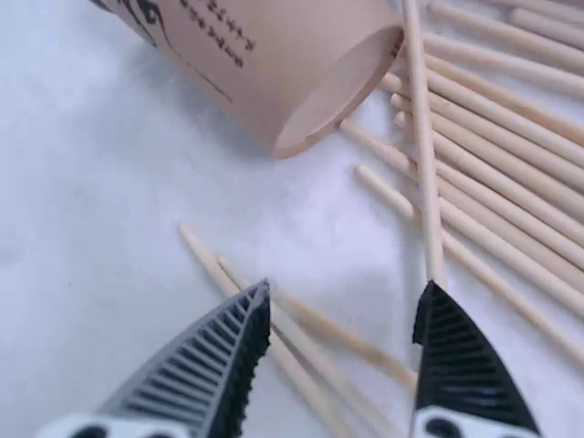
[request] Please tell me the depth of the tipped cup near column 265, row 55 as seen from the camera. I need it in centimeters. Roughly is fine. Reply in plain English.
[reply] The depth of the tipped cup near column 265, row 55 is 9cm.
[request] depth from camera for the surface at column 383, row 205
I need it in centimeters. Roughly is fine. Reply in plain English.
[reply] The camera is separated from the surface at column 383, row 205 by 13cm.
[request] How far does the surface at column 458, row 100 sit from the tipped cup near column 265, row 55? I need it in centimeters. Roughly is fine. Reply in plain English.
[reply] The direct distance between the tipped cup near column 265, row 55 and the surface at column 458, row 100 works out to 7cm.
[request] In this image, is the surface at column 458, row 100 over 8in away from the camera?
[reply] no
